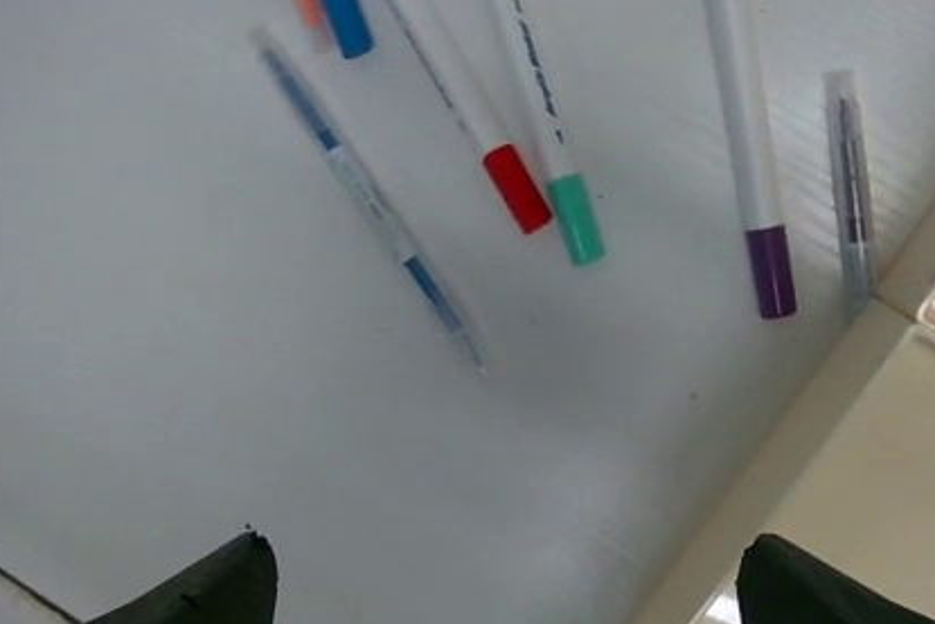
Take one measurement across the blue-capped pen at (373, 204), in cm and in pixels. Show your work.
Physical span ≈ 15.0 cm
Opposite edges: (255, 30), (486, 369)
Span in the image = sqrt((486 - 255)^2 + (369 - 30)^2) = 410 px
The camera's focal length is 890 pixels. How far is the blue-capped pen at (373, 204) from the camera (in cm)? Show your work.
Depth = focal length * physical span / span in the image = 890 * 15.0 / 410 = 32.6 cm
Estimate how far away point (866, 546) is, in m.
0.263
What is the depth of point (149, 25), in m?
0.333
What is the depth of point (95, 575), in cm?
40.0
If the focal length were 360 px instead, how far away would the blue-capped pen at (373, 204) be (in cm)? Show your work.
Depth = focal length * physical span / span in the image = 360 * 15.0 / 410 = 13.2 cm
